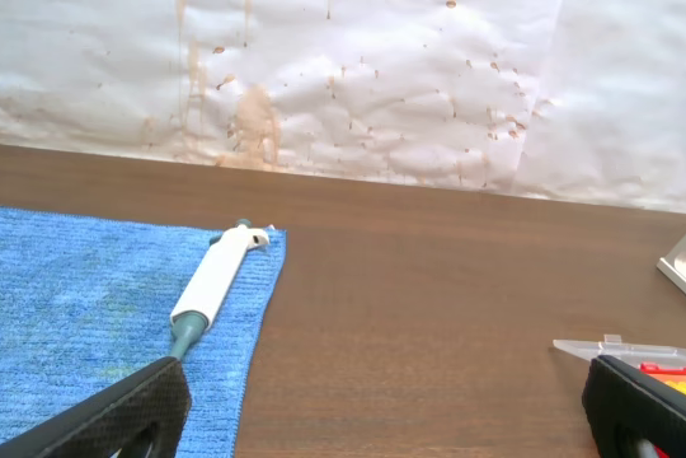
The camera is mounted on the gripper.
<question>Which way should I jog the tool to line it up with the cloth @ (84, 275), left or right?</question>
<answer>left</answer>
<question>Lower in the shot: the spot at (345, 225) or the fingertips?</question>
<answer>the fingertips</answer>
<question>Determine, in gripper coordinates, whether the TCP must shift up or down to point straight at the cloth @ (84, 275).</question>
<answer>down</answer>
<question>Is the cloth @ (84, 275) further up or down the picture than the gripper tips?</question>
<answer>up</answer>
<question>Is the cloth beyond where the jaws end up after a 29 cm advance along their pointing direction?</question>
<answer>no</answer>
